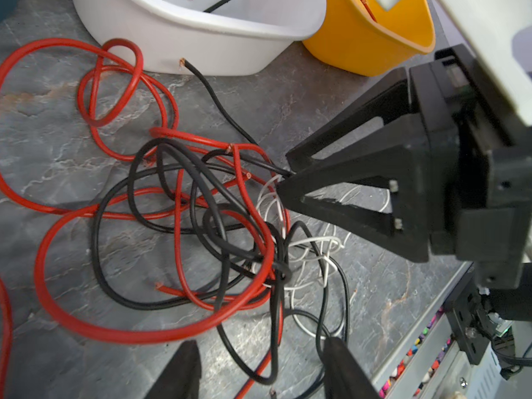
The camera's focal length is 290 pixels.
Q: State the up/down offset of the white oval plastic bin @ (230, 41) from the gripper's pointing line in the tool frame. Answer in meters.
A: up by 0.088
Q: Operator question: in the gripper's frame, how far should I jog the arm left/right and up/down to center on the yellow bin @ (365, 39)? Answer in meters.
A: right by 0.100, then up by 0.090
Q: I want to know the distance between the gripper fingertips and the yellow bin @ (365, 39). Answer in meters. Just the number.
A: 0.258
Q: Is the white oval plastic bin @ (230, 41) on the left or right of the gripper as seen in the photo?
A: left
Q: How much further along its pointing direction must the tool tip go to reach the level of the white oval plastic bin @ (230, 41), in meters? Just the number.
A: 0.121
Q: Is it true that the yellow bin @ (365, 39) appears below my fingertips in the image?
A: no
